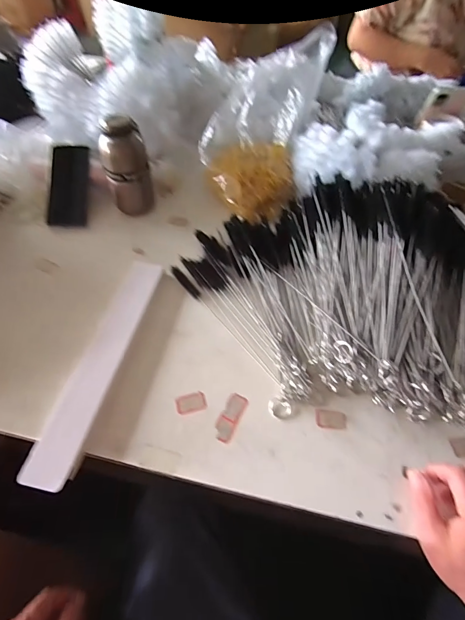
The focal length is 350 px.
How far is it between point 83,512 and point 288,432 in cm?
38.6

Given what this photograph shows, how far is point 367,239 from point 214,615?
52.7 centimetres

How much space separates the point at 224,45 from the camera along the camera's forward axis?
1.88m

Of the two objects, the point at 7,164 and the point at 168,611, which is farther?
the point at 7,164

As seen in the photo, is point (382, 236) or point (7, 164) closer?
point (382, 236)

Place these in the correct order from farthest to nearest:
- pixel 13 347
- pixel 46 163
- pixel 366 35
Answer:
pixel 366 35 > pixel 46 163 > pixel 13 347

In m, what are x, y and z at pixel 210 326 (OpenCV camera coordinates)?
(-0.033, 0.024, 0.505)

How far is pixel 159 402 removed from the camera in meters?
0.44

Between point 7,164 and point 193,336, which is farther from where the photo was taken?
point 7,164

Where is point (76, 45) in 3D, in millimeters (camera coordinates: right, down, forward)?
(-316, -534, 698)

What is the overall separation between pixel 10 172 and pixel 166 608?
0.75 meters

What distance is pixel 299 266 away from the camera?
52.6 centimetres

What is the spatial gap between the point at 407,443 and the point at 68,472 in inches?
15.23

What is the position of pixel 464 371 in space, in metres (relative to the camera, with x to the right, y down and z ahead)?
(0.283, 0.075, 0.422)

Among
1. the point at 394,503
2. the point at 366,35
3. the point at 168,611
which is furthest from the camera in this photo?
the point at 366,35

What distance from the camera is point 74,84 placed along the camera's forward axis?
66.8 centimetres

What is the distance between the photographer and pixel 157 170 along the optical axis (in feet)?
2.26

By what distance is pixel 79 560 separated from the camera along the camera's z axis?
0.53 m

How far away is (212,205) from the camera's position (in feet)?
2.15

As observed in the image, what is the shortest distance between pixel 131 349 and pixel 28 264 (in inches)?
9.81

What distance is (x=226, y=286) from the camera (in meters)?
0.54

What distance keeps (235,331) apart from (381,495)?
262 millimetres

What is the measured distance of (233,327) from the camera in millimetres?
501
